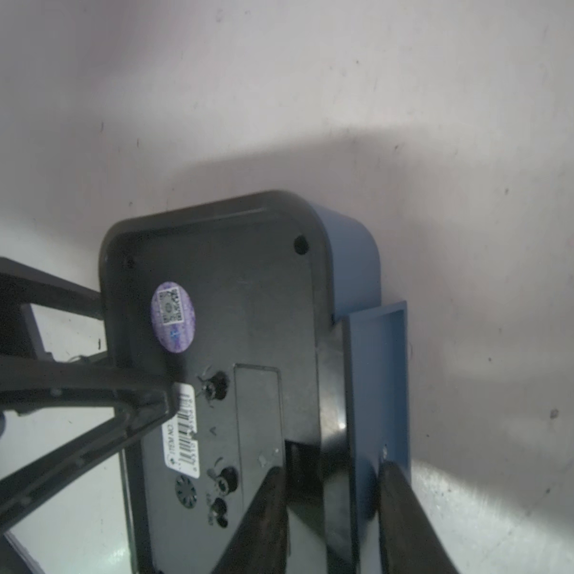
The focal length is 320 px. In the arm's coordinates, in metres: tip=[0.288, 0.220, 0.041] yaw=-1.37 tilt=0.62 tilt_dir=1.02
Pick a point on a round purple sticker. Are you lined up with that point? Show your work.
Round purple sticker: pixel (174, 318)
Where the gripper would land if lowered straight down: (301, 478)
Gap right in the image: about -0.050 m
Gap up in the image: about 0.041 m
Image right, in the arm's axes = (cos(yaw), sin(yaw)) = (cos(-1.37), sin(-1.37)) = (0.199, -0.980)
Image up, in the arm's axes = (-sin(yaw), cos(yaw)) = (0.980, 0.199)
Move = gap right * image right + gap up * image up = -0.050 * (0.199, -0.980) + 0.041 * (0.980, 0.199) = (0.030, 0.057) m
New position = tip + move = (0.288, 0.220) + (0.030, 0.057) = (0.318, 0.277) m
Length of the move = sqrt(0.030^2 + 0.057^2) = 0.064 m
Lined up (within 0.02 m)? 0.064 >= 0.02, so no
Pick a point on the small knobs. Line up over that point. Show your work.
Small knobs: pixel (226, 479)
Where the gripper would land if lowered straight down: (301, 478)
Gap right in the image: about -0.026 m
Gap up in the image: about -0.006 m
Image right, in the arm's axes = (cos(yaw), sin(yaw)) = (cos(-1.37), sin(-1.37)) = (0.199, -0.980)
Image up, in the arm's axes = (-sin(yaw), cos(yaw)) = (0.980, 0.199)
Move = gap right * image right + gap up * image up = -0.026 * (0.199, -0.980) + (-0.006) * (0.980, 0.199) = (-0.011, 0.024) m
New position = tip + move = (0.288, 0.220) + (-0.011, 0.024) = (0.277, 0.244) m
Length of the move = sqrt((-0.011)^2 + 0.024^2) = 0.026 m
Lined up before the move (within 0.02 m)? 0.026 >= 0.02, so no
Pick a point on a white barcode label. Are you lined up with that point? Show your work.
White barcode label: pixel (185, 437)
Where the gripper would land if lowered straight down: (301, 478)
Gap right in the image: about -0.047 m
Gap up in the image: about 0.000 m
Image right, in the arm's axes = (cos(yaw), sin(yaw)) = (cos(-1.37), sin(-1.37)) = (0.199, -0.980)
Image up, in the arm's axes = (-sin(yaw), cos(yaw)) = (0.980, 0.199)
Move = gap right * image right + gap up * image up = -0.047 * (0.199, -0.980) + 0.000 * (0.980, 0.199) = (-0.009, 0.046) m
New position = tip + move = (0.288, 0.220) + (-0.009, 0.046) = (0.279, 0.266) m
Length of the move = sqrt((-0.009)^2 + 0.046^2) = 0.047 m
Lined up (within 0.02 m)? 0.047 >= 0.02, so no
